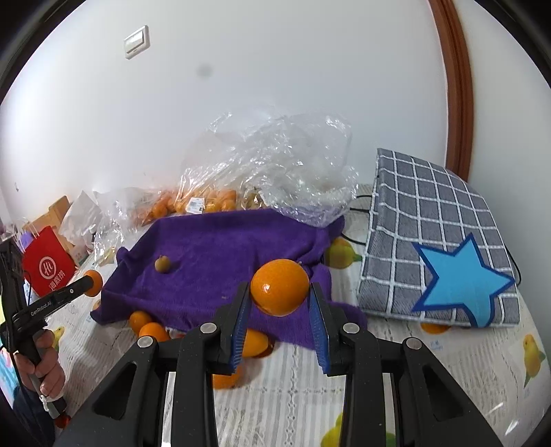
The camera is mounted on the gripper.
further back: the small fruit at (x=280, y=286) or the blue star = The blue star.
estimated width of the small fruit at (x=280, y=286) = 3.2 cm.
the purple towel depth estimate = 33.6 cm.
